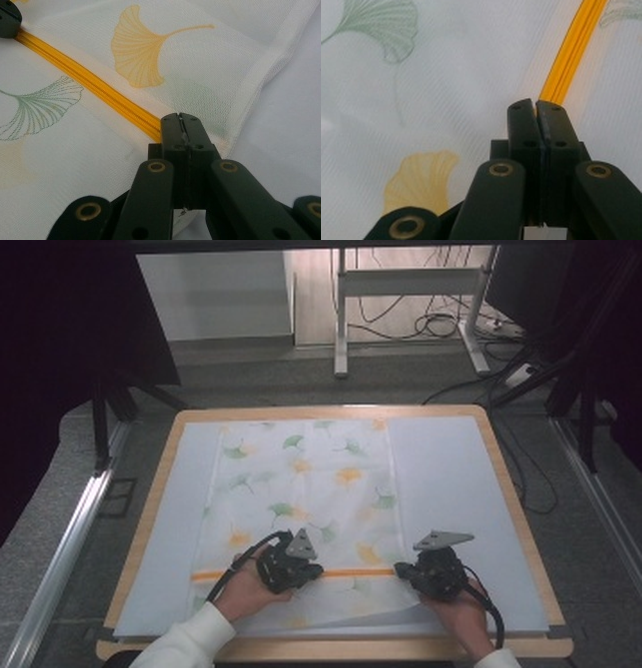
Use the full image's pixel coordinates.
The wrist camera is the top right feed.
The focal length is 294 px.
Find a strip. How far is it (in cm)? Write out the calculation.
Location: (575, 35)
Opposite edges: (568, 30), (589, 40)
Apparent size = sqrt((589 - 568)^2 + (40 - 30)^2) = 23 px
Physical size ≈ 1.0 cm
Distance = focal length * physical size / apparent size = 294 * 1.0 / 23 = 12.8 cm
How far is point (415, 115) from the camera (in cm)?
12.2
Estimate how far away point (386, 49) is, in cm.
12.6
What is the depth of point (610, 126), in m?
0.121
